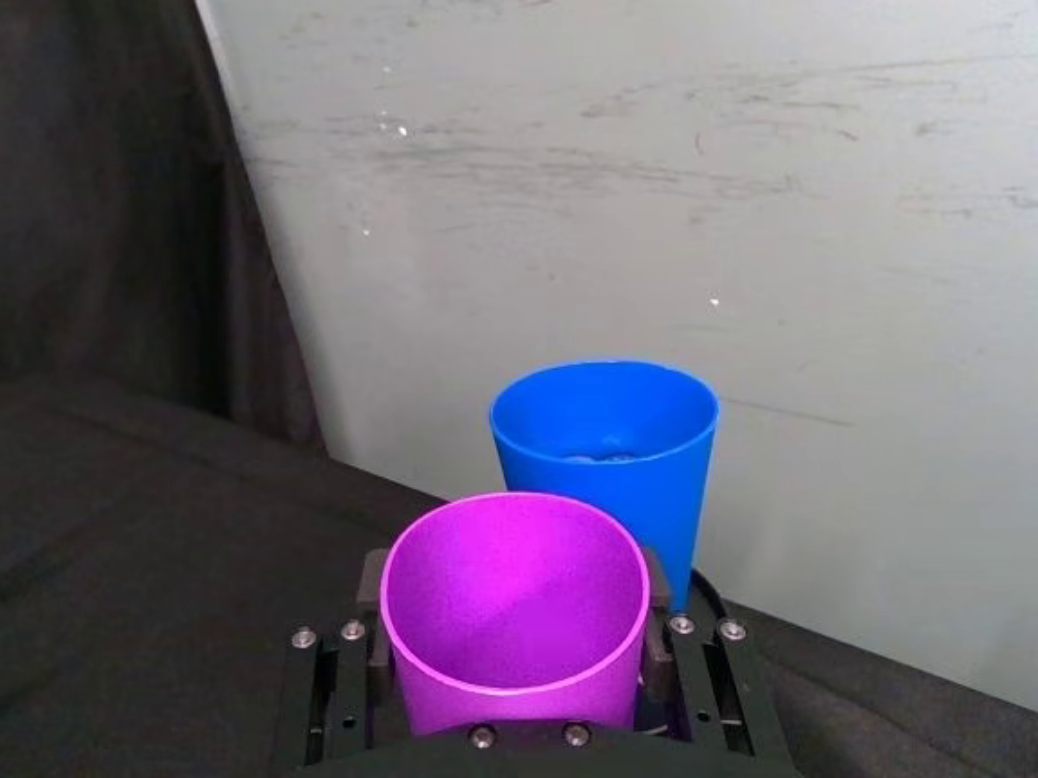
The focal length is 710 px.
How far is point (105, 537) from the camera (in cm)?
47.5
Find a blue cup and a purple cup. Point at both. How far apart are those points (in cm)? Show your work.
Blue cup: at (611, 434), depth ≈ 23.5 cm
Purple cup: at (515, 592), depth ≈ 15.6 cm
Offset in the image plane ≈ 4.5 cm
Depth offset = 23.5 - 15.6 = 7.9 cm
Total distance = sqrt(offset in the image plane^2 + depth offset^2) = sqrt(4.5^2 + 7.9^2) = 9.1 cm
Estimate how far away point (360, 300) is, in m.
0.879
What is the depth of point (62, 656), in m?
0.382
